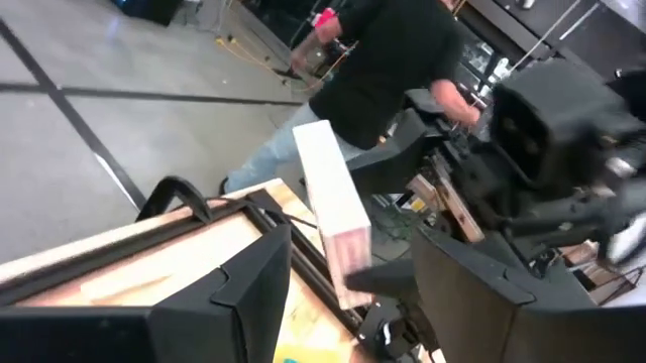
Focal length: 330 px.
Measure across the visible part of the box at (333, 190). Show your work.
Physical size ~ 10.0 cm
Edges: (314, 122), (366, 304)
Apparent size = sqrt((366 - 314)**2 + (304 - 122)**2) = 189 px
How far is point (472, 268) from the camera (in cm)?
7.3
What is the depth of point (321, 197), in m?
0.146
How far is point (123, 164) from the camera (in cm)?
168.1
